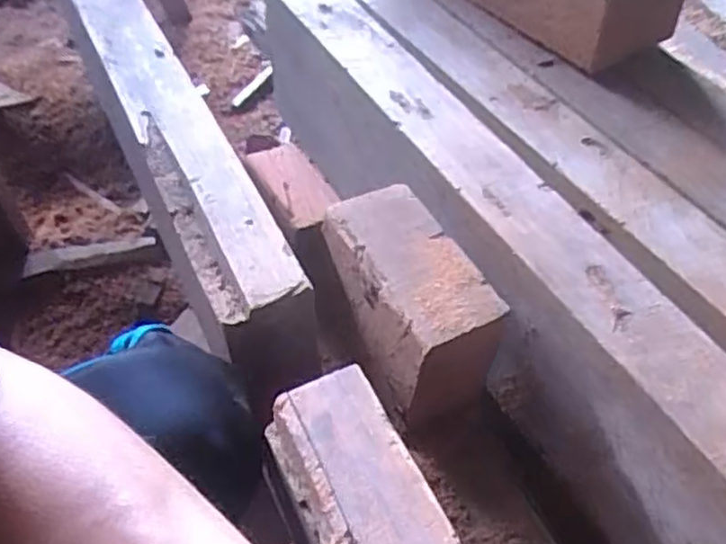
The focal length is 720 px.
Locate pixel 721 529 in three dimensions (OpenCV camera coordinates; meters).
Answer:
(0.165, 0.118, 0.328)

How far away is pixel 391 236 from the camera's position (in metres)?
0.423

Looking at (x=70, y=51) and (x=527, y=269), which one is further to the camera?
(x=70, y=51)

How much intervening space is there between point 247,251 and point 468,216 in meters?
0.135

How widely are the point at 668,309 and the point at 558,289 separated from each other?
5.7 centimetres

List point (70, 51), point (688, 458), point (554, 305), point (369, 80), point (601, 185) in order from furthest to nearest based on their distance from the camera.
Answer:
1. point (70, 51)
2. point (369, 80)
3. point (601, 185)
4. point (554, 305)
5. point (688, 458)

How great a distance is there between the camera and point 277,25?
0.623 meters

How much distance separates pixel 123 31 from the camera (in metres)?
0.558

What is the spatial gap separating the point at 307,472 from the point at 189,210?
0.190m

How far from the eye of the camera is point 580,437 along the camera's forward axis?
414 mm

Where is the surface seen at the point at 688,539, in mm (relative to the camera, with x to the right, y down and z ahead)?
(162, 133, 356)

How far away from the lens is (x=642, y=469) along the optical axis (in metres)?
0.369

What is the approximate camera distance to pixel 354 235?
1.384ft

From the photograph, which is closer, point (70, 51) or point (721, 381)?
point (721, 381)

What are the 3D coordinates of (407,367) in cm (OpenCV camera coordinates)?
(2.4, 5.1, 39.0)

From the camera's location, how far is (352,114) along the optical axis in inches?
21.29

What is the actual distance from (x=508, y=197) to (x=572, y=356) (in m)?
0.104

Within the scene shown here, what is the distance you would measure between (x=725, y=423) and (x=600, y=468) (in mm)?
98

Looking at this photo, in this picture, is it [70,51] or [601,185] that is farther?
[70,51]

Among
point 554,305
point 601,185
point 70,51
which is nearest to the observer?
point 554,305

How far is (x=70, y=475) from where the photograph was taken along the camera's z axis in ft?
0.815

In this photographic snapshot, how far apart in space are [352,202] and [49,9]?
1.414 metres

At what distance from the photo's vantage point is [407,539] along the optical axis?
0.969ft
